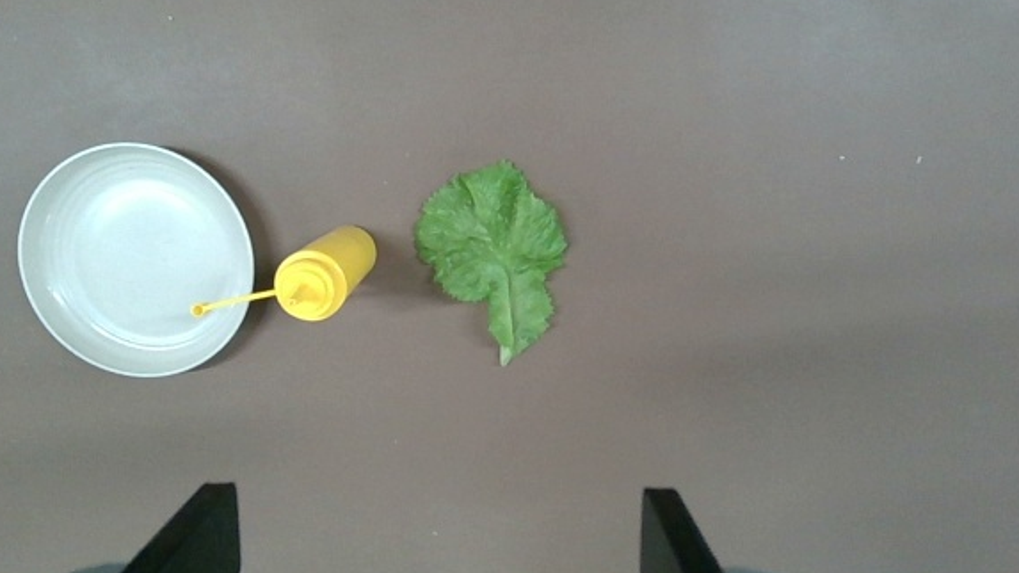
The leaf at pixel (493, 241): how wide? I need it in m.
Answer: 0.110 m
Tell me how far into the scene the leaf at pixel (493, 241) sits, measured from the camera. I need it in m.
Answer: 0.572 m
